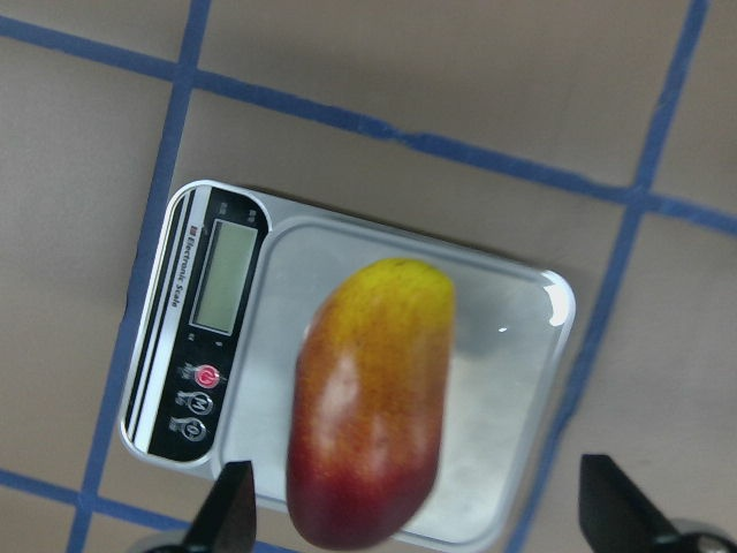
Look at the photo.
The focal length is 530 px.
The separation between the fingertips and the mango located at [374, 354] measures 0.05 m.
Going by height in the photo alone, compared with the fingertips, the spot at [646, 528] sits lower.
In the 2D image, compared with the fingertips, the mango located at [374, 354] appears higher.
